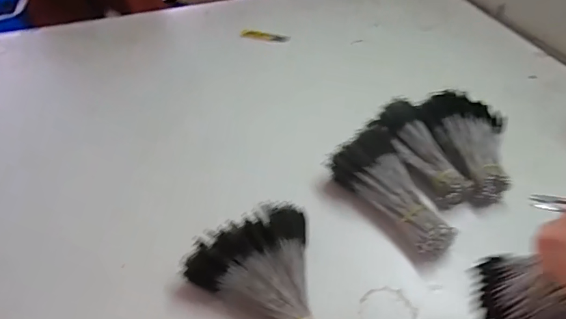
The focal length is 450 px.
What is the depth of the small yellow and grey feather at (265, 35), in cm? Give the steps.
Edge pixels: (240, 32), (289, 40)
True size ≈ 12.1 cm
Size in pixels = √((289 - 240)² + (40 - 32)²) = 50 px
Depth = focal length × true size / size in pixels = 450 × 12.1 / 50 = 108.9 cm
